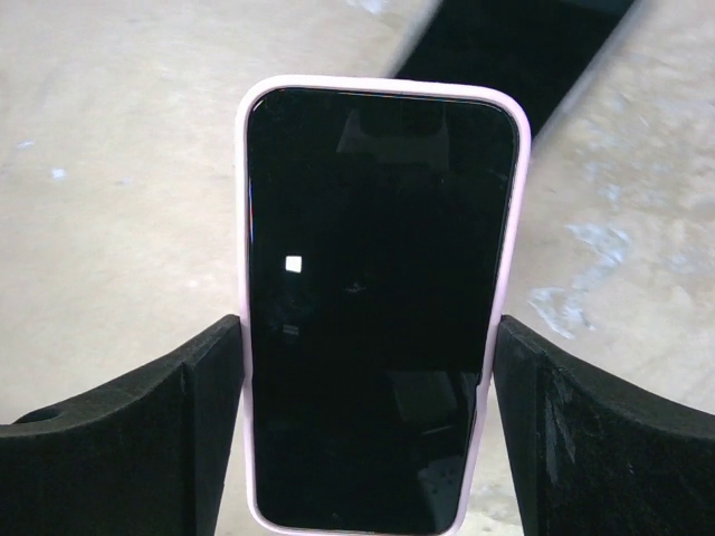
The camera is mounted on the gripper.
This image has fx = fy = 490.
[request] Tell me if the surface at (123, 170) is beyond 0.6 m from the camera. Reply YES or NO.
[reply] NO
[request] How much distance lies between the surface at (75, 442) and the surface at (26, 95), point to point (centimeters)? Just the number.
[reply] 25.5
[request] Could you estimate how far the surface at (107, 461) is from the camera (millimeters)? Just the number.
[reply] 70
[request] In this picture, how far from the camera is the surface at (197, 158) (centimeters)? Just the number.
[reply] 24.6
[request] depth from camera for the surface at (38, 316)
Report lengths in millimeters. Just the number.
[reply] 282
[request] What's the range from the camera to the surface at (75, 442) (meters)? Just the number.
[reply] 0.063
